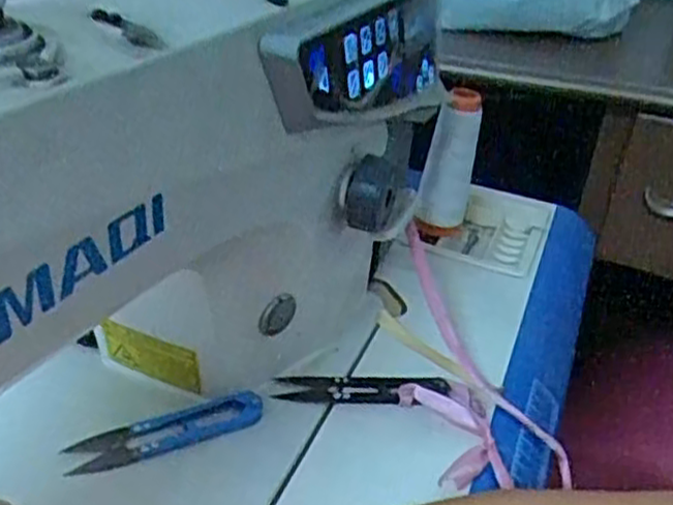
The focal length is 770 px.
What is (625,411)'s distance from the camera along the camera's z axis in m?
0.887

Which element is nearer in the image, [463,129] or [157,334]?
[157,334]

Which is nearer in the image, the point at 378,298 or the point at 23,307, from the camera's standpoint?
the point at 23,307

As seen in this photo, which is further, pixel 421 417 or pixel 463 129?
pixel 463 129

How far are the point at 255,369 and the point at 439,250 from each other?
0.209 metres

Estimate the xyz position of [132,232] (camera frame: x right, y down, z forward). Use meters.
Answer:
(-0.069, -0.007, 0.262)

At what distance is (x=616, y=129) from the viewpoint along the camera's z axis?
2.700 ft

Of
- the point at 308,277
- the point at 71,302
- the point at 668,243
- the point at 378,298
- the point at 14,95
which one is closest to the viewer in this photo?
the point at 14,95

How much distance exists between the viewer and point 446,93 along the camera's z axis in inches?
20.69

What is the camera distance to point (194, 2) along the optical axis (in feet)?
1.113

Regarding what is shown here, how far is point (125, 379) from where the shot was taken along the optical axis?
0.438m

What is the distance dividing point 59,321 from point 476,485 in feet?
0.809

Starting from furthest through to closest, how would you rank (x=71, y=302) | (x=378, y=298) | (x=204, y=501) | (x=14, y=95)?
(x=378, y=298), (x=204, y=501), (x=71, y=302), (x=14, y=95)

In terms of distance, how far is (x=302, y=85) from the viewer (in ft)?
1.121

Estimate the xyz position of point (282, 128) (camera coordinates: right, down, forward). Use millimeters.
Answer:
(-24, -55, 345)

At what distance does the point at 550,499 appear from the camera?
0.328m

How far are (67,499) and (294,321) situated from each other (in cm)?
14.6

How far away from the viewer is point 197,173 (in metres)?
0.294

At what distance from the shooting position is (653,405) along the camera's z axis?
34.37 inches

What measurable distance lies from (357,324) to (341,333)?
0.56 inches

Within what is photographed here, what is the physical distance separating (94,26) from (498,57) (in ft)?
1.771

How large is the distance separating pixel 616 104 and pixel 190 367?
0.544m

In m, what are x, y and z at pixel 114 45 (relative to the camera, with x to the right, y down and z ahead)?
(-0.073, -0.068, 0.255)
